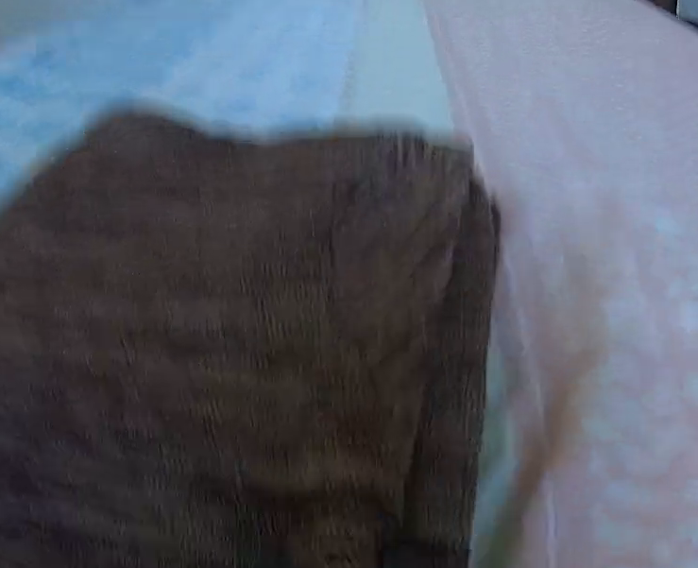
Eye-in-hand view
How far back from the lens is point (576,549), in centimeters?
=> About 12.5 centimeters from the camera.
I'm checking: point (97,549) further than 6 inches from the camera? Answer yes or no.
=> no
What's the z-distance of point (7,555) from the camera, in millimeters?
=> Looks like 115 millimeters.
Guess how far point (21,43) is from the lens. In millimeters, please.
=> That's 934 millimeters.
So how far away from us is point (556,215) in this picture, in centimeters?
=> Somewhere near 24.4 centimeters.
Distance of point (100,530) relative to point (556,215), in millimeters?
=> My estimate is 214 millimeters.
